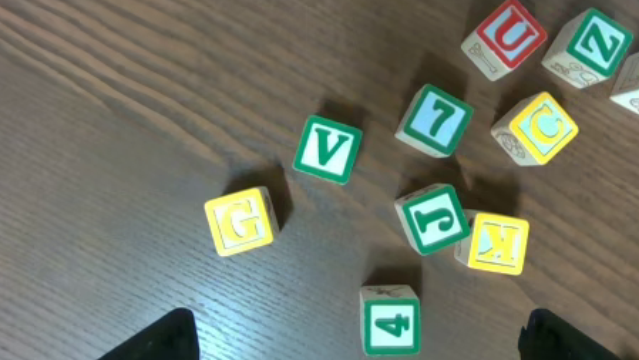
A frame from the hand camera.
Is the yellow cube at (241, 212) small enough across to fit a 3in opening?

yes

